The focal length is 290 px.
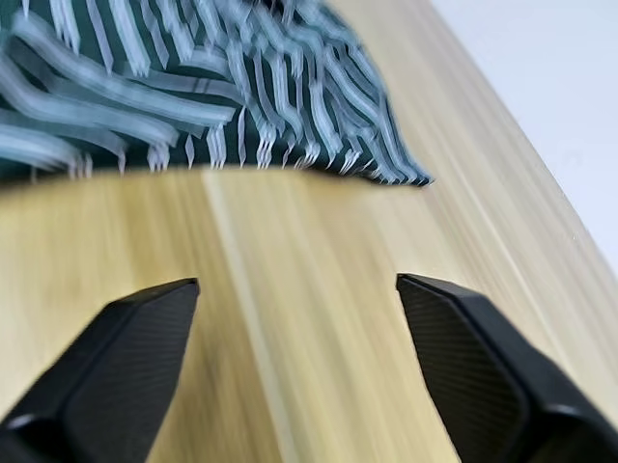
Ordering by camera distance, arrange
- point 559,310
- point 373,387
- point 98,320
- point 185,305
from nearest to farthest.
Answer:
point 98,320, point 185,305, point 373,387, point 559,310

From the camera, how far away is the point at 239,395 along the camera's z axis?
0.14 metres

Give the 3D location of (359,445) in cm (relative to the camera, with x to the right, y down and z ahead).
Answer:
(2.7, 10.4, 15.6)

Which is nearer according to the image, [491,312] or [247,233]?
[491,312]

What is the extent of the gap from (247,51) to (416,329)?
258 mm

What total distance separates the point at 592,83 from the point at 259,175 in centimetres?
63.3

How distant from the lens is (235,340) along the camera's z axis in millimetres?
150

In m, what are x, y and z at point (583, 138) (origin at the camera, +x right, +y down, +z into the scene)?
(0.484, -0.194, 0.509)

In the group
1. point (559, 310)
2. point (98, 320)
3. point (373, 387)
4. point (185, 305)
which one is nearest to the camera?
point (98, 320)

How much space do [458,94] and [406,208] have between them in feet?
1.10

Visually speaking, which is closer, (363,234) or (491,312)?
(491,312)

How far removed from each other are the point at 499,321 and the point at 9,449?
0.295 ft

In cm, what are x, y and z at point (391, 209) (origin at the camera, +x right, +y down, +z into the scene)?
(7.7, -3.6, 27.2)

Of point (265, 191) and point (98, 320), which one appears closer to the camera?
point (98, 320)

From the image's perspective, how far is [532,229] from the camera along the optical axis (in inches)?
16.20

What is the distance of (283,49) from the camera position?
271mm

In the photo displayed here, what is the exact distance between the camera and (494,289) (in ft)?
0.99

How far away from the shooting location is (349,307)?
197 millimetres

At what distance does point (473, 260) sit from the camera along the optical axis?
12.08 inches

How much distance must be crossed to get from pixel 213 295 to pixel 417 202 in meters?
0.23

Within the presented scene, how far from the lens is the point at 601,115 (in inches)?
19.11

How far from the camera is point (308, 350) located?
168mm

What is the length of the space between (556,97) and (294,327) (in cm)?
67.1
